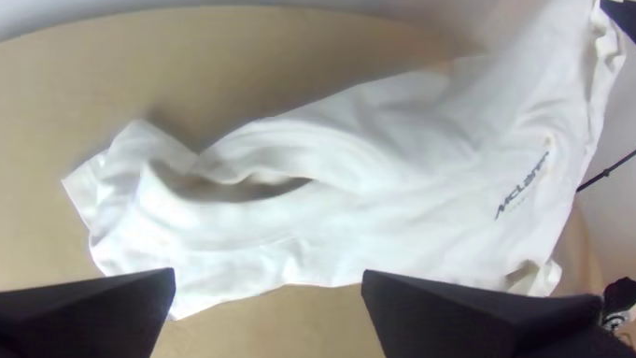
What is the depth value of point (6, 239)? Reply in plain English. About 17.0cm from the camera.
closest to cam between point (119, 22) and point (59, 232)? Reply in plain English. Point (59, 232) is the nearer one.
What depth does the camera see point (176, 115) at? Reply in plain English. It's about 28.9cm away.
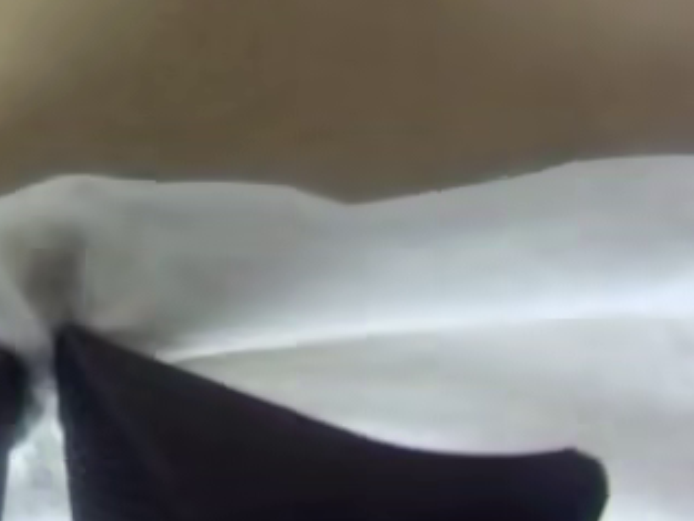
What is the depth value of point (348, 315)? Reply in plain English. About 12.8cm from the camera.
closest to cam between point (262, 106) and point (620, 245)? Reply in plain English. Point (262, 106) is the nearer one.
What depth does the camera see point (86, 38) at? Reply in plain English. It's about 11.4cm away.
